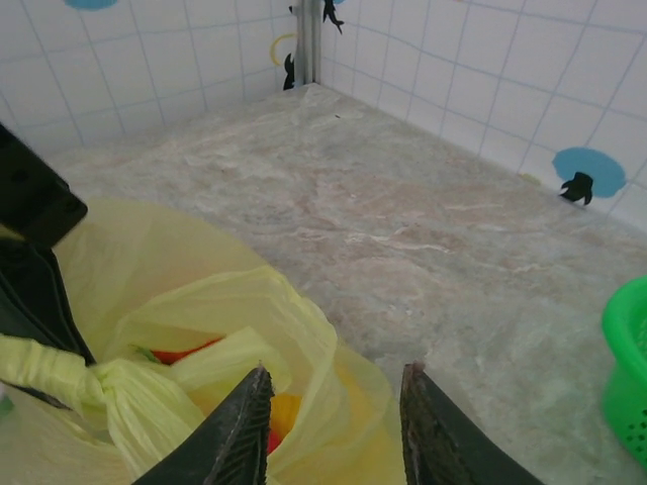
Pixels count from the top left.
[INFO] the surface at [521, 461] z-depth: 10.8 in
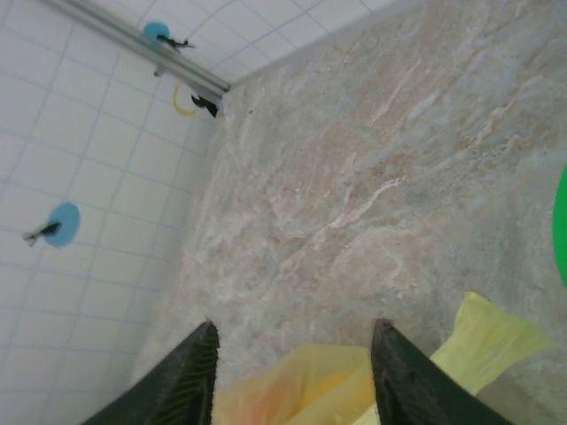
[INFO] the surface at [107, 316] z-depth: 26.8 in
